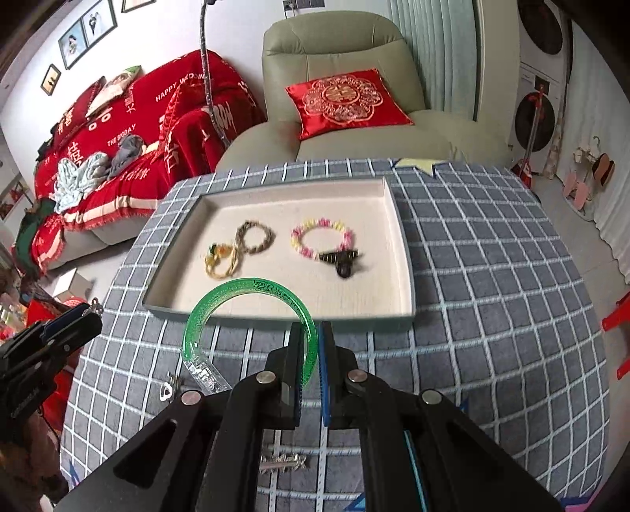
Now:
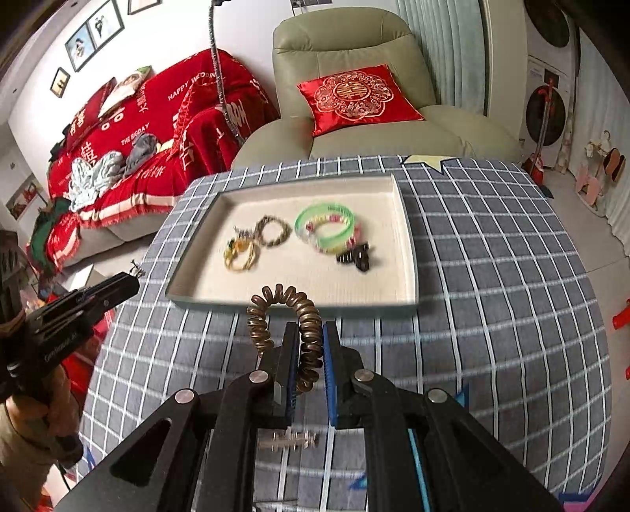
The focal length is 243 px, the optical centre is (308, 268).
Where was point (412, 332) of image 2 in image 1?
[408, 346]
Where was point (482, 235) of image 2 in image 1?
[477, 242]
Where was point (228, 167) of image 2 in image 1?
[212, 170]
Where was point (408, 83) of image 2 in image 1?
[398, 88]
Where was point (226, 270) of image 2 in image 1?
[207, 277]
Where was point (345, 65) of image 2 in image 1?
[335, 68]
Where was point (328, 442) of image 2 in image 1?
[320, 464]
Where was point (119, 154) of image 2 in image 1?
[105, 155]
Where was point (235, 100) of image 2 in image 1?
[222, 102]
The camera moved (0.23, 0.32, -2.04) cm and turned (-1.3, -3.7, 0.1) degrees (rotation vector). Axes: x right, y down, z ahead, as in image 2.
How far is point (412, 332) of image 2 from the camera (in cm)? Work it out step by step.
Match in image 1: (408, 346)
Lens distortion: too large to triangulate
Estimated depth ~ 21.6 cm
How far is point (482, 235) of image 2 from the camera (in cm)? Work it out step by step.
Match in image 1: (477, 242)
Lens distortion: too large to triangulate
Estimated depth ~ 26.2 cm
